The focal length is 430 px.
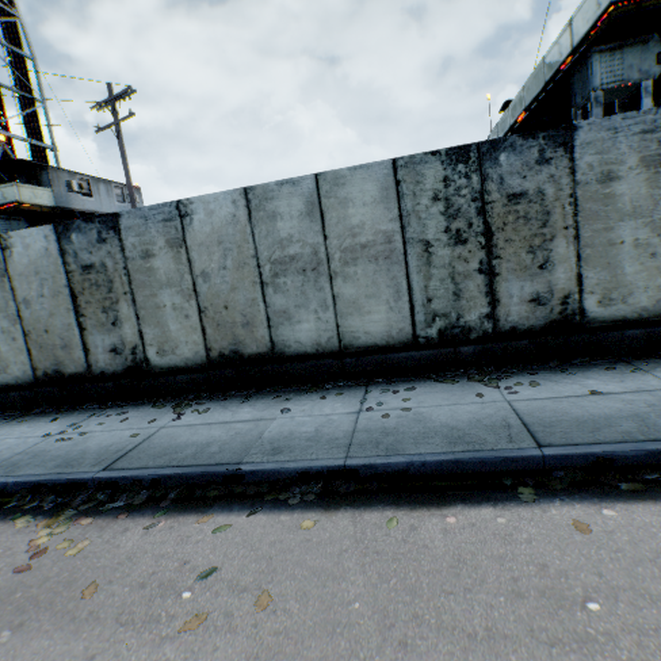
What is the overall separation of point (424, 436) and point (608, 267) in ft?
13.2

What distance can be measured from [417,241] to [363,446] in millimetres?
3484

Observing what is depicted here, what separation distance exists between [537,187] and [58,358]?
8.83 meters

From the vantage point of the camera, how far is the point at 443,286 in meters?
6.82

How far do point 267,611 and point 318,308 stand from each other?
16.1ft

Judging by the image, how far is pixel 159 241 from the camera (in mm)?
7493

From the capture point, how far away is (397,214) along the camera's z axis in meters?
6.75

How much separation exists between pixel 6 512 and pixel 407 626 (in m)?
4.64

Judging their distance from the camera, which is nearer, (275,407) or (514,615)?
(514,615)

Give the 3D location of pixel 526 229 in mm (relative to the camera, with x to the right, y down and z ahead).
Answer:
(2905, -1501, 6474)

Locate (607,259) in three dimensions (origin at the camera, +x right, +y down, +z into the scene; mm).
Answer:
(4028, -1038, 6363)

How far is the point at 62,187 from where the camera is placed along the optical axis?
19670 millimetres

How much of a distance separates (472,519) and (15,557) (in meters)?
4.06

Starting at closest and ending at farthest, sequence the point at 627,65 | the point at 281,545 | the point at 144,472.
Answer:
the point at 281,545 < the point at 144,472 < the point at 627,65

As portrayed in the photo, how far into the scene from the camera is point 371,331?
23.4ft

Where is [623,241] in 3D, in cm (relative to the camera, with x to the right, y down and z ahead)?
(421, -128, 629)

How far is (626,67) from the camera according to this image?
397 inches

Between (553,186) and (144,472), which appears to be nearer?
(144,472)

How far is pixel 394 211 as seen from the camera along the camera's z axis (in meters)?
6.75

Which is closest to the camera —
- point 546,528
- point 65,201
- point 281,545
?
point 546,528

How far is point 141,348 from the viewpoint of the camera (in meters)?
7.91

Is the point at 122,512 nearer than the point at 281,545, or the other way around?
the point at 281,545

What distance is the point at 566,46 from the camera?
1114cm
